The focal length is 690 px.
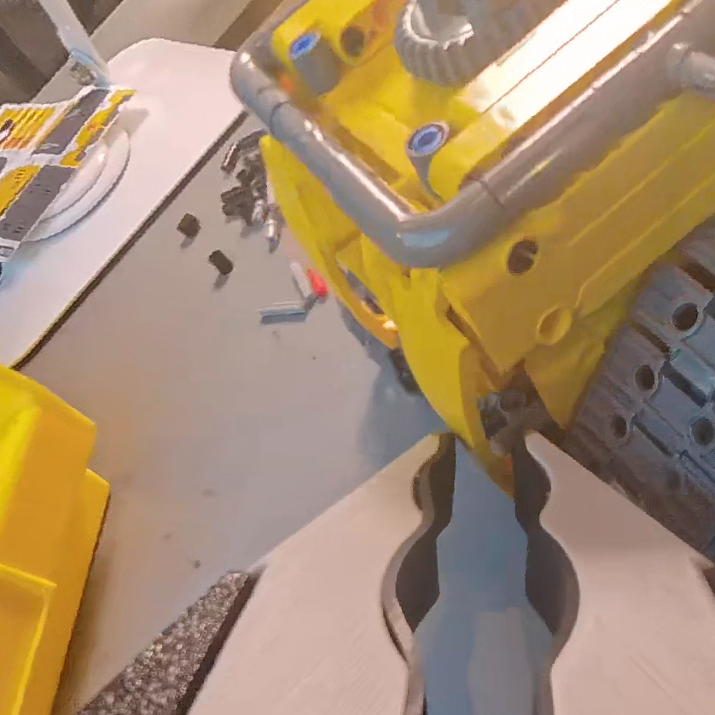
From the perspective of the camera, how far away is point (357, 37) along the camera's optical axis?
0.471ft

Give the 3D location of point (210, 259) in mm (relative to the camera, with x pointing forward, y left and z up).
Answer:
(339, 59, 36)

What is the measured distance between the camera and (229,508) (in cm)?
25.5

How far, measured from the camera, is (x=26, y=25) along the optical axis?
8.076 feet

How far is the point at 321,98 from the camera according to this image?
14.2cm

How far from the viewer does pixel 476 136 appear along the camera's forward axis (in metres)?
0.109

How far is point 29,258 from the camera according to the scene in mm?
431

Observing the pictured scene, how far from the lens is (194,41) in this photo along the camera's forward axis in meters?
0.504

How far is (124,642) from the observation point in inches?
9.54

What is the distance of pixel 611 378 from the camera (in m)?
0.130
